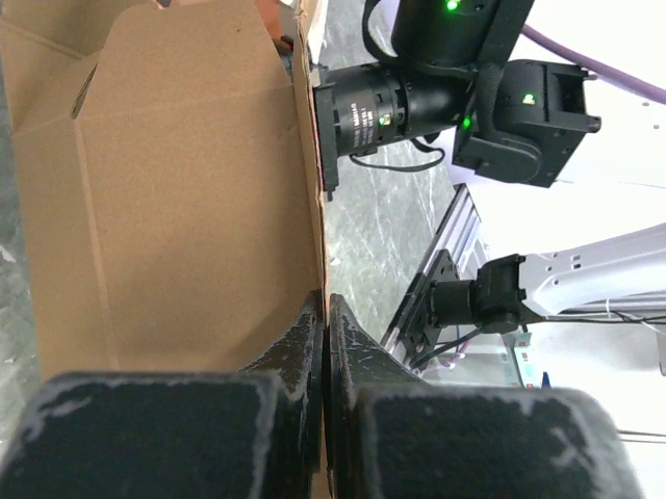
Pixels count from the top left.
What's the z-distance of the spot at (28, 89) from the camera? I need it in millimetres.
Close to 227 mm.

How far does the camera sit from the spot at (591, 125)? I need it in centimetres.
Close to 25.0 cm.

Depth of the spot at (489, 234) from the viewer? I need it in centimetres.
It's 82.2 cm away.

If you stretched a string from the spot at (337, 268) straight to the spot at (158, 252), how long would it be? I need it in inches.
10.9 in or so.

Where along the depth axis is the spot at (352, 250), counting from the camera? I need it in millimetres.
Around 466 mm.

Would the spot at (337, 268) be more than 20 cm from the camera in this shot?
Yep.

